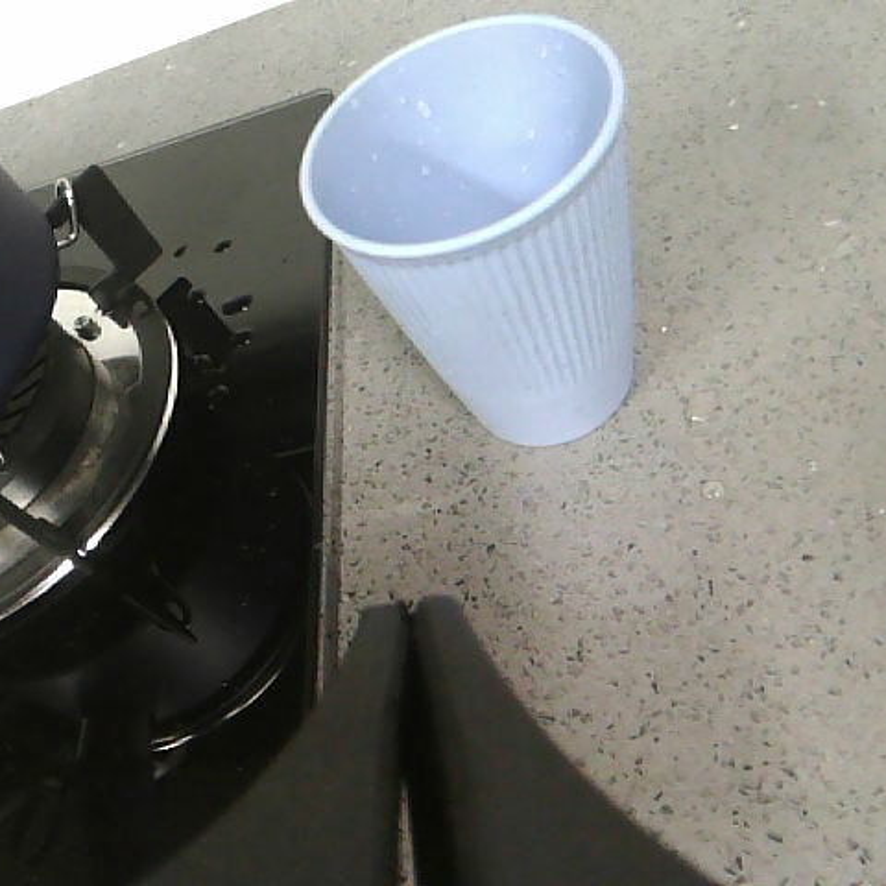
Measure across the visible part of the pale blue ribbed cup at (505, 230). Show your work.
Physical size ≈ 7.6 cm
Endpoints: (331, 238), (630, 226)
Size in pixels = sqrt((630 - 331)^2 + (238 - 226)^2) = 299 px
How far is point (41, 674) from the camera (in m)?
0.300
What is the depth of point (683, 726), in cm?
22.9
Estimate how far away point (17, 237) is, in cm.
29.3
